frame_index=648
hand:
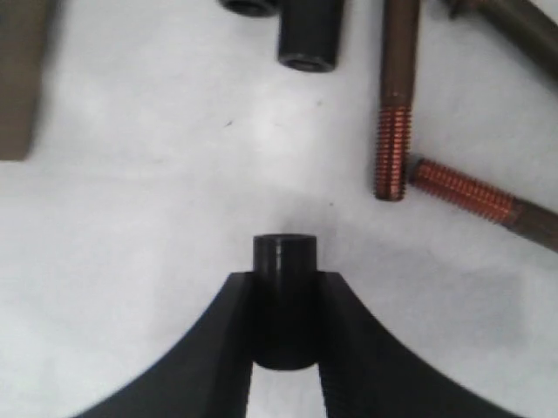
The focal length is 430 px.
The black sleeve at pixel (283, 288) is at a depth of 10.7 centimeters.
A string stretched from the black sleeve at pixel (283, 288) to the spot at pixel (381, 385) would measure 4.3 centimeters.
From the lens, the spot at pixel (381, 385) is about 6.6 centimeters away.
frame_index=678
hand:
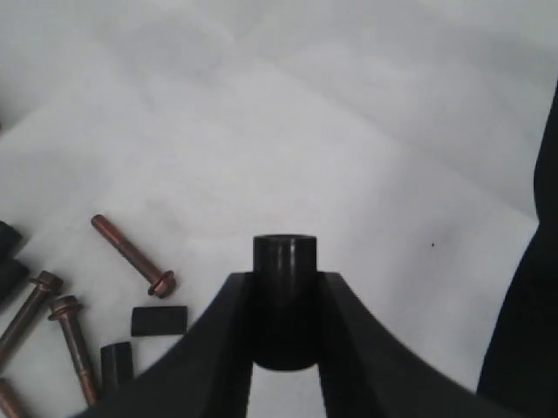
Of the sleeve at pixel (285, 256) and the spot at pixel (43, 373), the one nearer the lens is the sleeve at pixel (285, 256).
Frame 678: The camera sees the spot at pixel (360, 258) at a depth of 33.9 centimeters.
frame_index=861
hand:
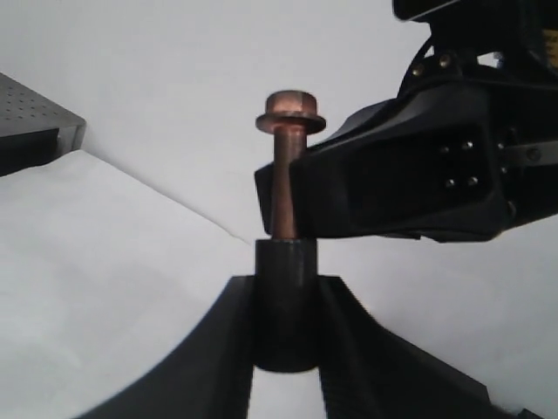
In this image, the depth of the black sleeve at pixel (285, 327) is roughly 10.3 centimeters.
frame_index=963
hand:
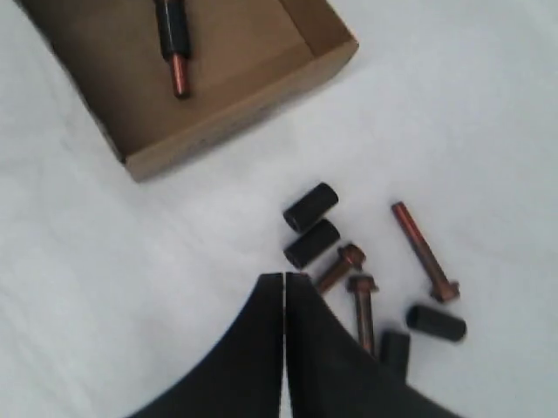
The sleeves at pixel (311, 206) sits 27.6 centimeters from the camera.
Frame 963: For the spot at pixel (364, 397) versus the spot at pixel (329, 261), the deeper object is the spot at pixel (329, 261).
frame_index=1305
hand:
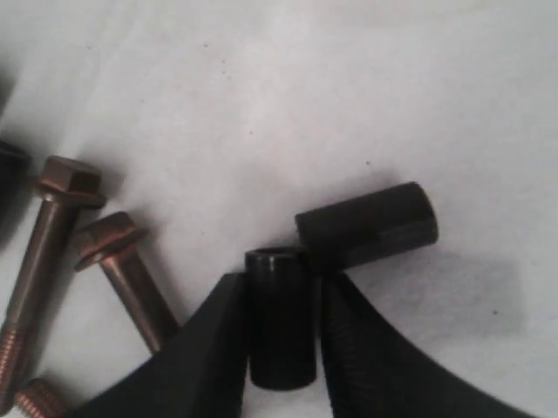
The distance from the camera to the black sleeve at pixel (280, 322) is 10.6 centimeters.
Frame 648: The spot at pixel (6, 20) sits 13.4 centimeters from the camera.
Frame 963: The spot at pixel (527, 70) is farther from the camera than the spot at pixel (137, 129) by 7.6 centimeters.
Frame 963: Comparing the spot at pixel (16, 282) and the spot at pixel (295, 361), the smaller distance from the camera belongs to the spot at pixel (295, 361).
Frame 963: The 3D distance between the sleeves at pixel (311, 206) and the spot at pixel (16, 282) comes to 17.8 centimeters.
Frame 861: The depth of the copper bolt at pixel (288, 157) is 12.2 centimeters.
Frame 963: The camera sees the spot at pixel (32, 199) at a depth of 25.6 centimeters.
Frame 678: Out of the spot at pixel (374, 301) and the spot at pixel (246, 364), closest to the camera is the spot at pixel (246, 364).
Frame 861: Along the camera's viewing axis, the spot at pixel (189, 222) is 71.8 centimeters out.
